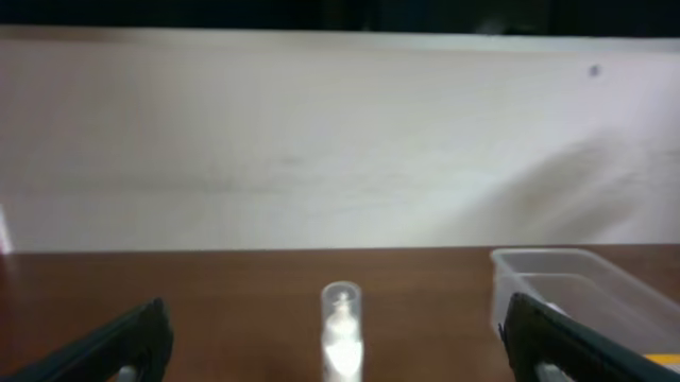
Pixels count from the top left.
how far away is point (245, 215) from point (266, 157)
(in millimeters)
118 millimeters

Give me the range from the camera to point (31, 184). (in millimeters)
602 millimeters

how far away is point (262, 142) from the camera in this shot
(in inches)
23.7 inches

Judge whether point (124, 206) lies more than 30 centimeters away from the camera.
Yes

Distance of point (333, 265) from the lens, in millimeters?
599 millimeters

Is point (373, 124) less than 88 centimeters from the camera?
Yes

